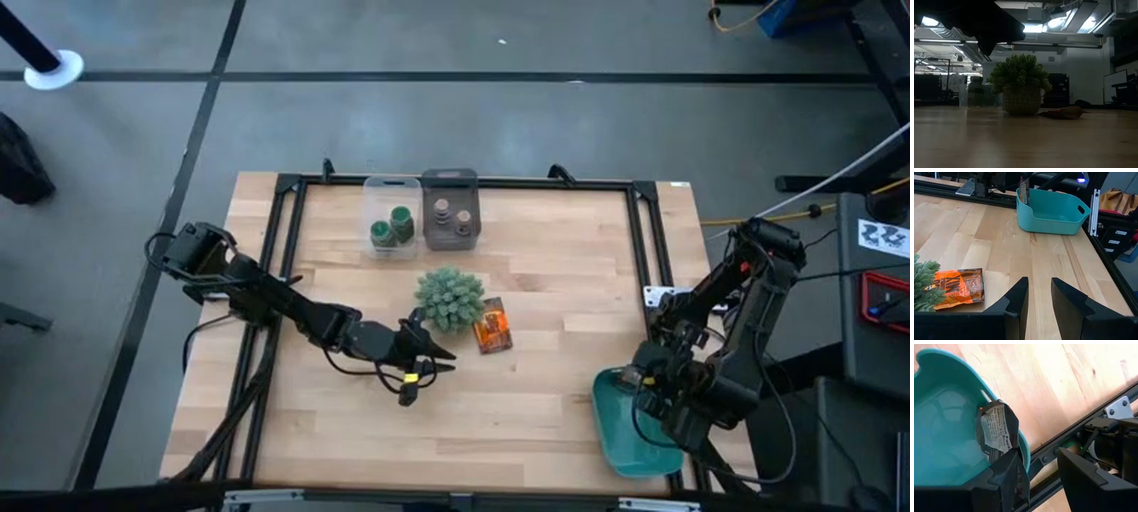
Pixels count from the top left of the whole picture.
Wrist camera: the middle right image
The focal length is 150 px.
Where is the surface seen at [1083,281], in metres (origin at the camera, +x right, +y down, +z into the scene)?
(0.122, 0.054, 0.323)

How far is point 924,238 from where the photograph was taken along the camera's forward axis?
331mm

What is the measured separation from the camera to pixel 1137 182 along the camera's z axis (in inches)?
104.08

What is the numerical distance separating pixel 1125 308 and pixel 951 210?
1.640 feet

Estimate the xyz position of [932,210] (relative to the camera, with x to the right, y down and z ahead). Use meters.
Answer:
(-0.268, -0.130, 0.423)

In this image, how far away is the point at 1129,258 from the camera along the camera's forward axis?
108.3 centimetres

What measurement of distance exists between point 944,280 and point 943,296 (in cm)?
9.4

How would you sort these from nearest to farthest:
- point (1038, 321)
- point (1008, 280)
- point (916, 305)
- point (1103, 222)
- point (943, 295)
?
point (916, 305) < point (943, 295) < point (1038, 321) < point (1008, 280) < point (1103, 222)

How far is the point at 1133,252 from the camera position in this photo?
1.05 meters

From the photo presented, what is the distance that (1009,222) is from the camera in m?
0.45

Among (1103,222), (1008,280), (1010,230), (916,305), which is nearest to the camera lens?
(916,305)

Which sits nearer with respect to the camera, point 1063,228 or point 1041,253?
point 1041,253

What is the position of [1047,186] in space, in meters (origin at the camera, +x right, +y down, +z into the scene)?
(0.071, -0.228, 0.499)

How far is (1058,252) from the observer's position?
1.256ft

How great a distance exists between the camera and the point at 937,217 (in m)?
0.40

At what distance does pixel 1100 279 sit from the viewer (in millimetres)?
338

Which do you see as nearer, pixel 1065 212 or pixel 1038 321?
pixel 1038 321

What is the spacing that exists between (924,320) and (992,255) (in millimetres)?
300

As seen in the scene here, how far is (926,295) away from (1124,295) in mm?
350

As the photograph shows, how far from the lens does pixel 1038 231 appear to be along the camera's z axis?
1.401 feet

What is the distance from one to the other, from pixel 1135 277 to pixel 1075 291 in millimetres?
1896

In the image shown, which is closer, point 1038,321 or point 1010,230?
point 1038,321

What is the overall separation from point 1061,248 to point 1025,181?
0.21m
